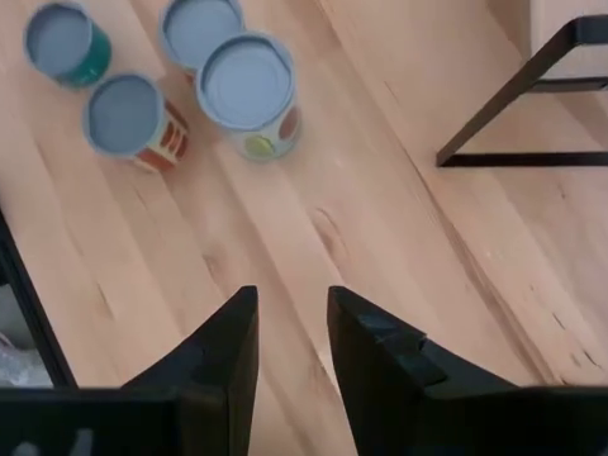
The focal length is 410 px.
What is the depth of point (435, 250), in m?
0.314
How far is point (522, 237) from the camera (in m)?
0.305
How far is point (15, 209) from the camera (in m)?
0.372
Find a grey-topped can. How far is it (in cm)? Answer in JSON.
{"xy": [246, 76], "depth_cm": 26.8}
